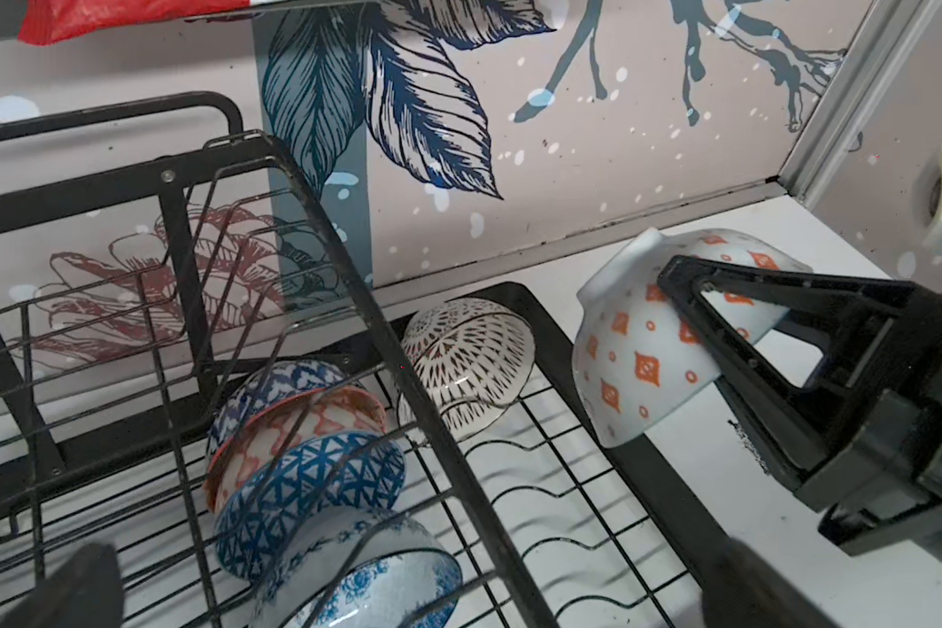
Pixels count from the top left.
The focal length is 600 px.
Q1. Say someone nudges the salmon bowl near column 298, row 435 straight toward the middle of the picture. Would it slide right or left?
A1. right

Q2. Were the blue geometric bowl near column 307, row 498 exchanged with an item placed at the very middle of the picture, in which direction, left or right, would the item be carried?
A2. left

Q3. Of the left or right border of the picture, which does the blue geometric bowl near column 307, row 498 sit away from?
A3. right

